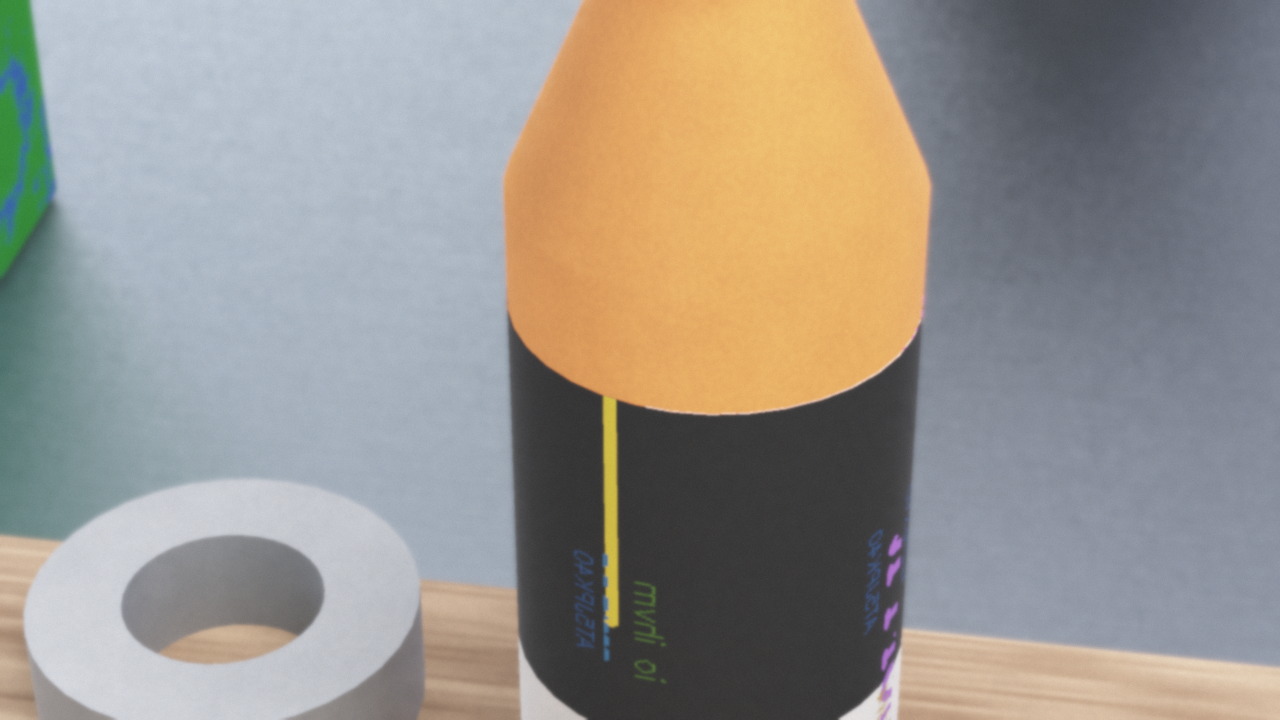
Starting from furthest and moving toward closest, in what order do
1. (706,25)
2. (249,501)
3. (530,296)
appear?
1. (249,501)
2. (530,296)
3. (706,25)

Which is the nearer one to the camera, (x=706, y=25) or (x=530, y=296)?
(x=706, y=25)

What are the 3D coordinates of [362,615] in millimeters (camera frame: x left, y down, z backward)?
(43, 40, -448)

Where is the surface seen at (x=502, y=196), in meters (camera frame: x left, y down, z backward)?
(0.105, -0.124, -2.177)

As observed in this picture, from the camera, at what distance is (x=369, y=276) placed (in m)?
2.09

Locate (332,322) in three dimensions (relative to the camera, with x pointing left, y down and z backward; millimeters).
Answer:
(219, -27, -2038)

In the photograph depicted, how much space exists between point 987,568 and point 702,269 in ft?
4.88

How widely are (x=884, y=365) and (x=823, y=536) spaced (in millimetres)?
24

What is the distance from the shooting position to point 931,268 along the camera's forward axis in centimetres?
209.3

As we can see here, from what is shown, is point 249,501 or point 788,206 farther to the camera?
point 249,501

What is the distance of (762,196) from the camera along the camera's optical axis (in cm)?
34.0

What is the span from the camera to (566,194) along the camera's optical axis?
348 millimetres

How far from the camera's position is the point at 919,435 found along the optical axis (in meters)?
1.92

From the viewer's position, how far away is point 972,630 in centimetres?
175.8

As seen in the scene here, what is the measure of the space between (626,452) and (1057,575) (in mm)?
1473

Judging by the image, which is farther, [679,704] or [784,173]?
[679,704]

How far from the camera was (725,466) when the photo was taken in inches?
14.03

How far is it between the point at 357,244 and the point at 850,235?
1.79 metres

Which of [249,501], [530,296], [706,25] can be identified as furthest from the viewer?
[249,501]

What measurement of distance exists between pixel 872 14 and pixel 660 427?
209.3 cm

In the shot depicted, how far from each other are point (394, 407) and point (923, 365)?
1.206ft

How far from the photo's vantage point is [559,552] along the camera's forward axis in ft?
1.23

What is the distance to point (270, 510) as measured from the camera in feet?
1.54
